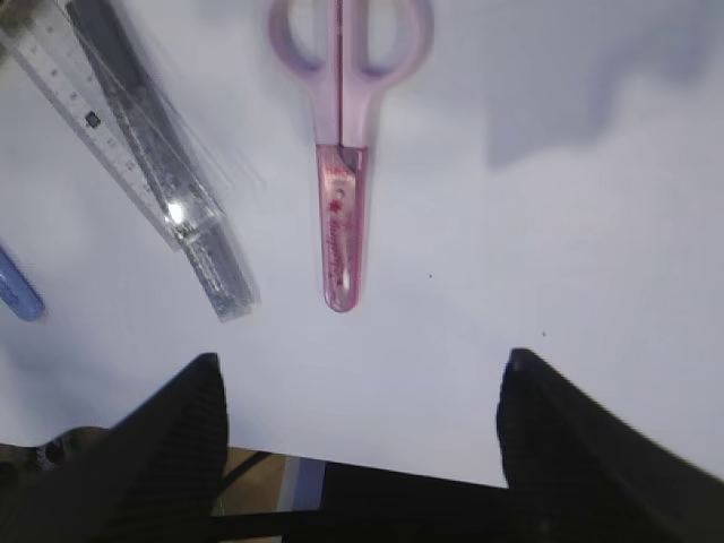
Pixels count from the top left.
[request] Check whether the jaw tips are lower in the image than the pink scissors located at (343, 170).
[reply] Yes.
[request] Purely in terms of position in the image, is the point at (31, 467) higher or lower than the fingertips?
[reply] In the image, the point at (31, 467) appears lower than the fingertips.
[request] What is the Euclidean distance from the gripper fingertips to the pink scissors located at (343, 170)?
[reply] I'd put it at 9.6 cm.
